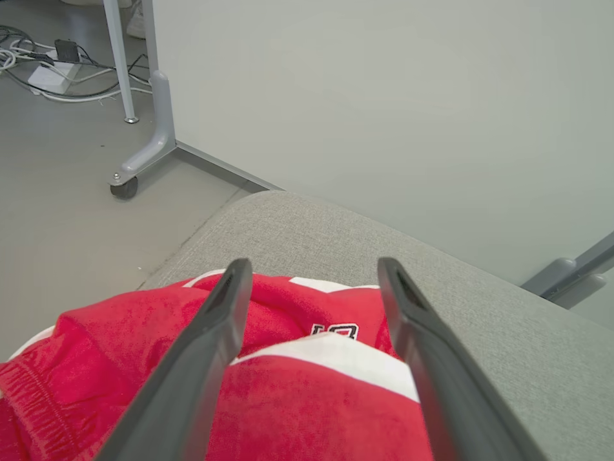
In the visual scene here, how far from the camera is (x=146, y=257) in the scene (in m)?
0.714

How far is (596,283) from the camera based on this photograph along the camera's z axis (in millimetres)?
601

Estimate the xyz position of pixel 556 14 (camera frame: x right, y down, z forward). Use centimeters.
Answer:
(33.3, -29.0, 40.1)

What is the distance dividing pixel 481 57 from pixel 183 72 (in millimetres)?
582

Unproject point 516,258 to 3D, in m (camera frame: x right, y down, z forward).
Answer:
(0.454, 0.061, 0.653)

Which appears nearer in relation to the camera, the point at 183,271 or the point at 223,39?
the point at 183,271

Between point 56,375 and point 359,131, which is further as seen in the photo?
point 359,131

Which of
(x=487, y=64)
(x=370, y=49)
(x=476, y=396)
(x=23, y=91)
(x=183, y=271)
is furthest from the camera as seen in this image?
(x=23, y=91)

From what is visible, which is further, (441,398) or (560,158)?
(560,158)

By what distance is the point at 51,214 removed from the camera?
743 millimetres

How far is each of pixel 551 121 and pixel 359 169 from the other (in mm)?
340

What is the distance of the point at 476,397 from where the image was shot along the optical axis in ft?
0.189

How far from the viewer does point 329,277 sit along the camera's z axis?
0.300 meters

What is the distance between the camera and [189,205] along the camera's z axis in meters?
0.834

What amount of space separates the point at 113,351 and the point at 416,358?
0.569 feet

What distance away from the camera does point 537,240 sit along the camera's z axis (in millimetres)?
608

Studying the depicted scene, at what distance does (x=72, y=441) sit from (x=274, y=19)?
2.039 feet

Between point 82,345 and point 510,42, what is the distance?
1.972ft

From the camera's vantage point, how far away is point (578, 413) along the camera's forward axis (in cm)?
24.6

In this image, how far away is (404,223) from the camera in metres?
0.713

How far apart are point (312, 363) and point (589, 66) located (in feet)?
1.857

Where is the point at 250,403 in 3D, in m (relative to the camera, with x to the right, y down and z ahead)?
(-0.022, 0.069, 0.123)

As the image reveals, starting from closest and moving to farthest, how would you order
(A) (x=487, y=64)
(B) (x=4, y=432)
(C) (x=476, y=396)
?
(C) (x=476, y=396) → (B) (x=4, y=432) → (A) (x=487, y=64)
